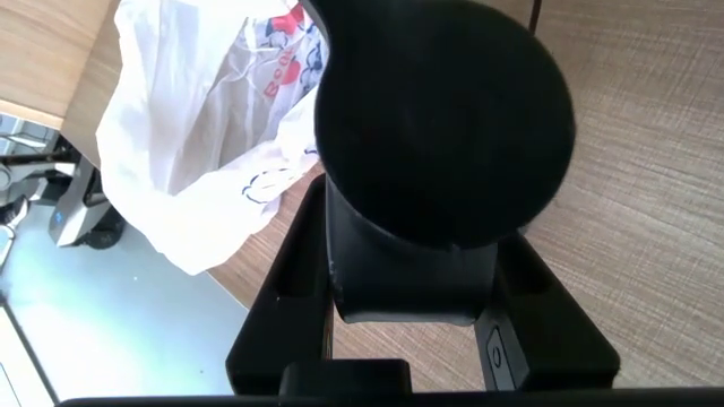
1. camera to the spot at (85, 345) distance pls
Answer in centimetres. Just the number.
169.3
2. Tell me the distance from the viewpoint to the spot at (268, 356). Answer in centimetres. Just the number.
6.9
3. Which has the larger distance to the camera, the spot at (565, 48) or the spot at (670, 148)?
spot at (565, 48)
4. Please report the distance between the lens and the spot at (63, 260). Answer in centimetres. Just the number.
195.0
